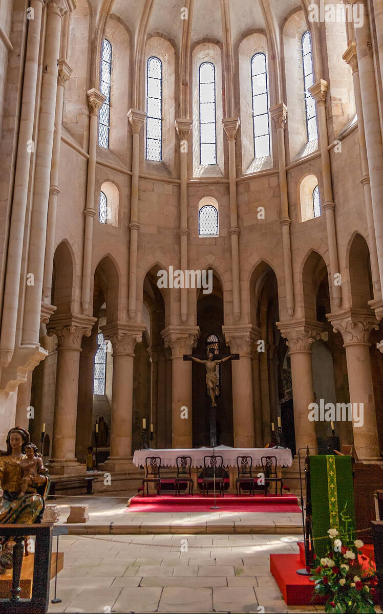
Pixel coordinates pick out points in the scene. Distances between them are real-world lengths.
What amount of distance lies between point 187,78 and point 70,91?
15.5 ft

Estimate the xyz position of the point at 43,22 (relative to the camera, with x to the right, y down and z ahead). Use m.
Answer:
(-3.33, -6.42, 12.34)

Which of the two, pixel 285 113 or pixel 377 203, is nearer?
pixel 377 203

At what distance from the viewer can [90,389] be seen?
63.0 feet

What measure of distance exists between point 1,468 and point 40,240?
230 inches

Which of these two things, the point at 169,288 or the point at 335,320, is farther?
the point at 169,288

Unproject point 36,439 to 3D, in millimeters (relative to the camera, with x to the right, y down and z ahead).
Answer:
(-5916, 5052, 20959)

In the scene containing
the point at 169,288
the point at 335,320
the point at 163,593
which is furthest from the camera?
the point at 169,288

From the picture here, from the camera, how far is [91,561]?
291 inches

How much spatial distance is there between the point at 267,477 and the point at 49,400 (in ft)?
38.3

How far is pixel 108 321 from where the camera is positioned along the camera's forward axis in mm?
17643

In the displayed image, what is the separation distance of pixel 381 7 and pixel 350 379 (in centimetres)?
918

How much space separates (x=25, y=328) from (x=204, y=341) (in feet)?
44.1

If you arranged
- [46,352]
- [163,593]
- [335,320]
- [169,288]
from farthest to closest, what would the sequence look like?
[169,288]
[335,320]
[46,352]
[163,593]

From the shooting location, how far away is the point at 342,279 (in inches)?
623

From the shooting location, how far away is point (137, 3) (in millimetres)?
19557

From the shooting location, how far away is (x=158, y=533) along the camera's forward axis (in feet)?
31.6

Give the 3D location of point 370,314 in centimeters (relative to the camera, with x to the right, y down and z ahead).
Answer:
(499, 21, 1537)

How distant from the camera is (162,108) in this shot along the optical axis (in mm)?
20680

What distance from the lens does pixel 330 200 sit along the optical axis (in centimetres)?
1647

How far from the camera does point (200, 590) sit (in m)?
5.88

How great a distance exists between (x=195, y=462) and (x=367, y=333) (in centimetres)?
594
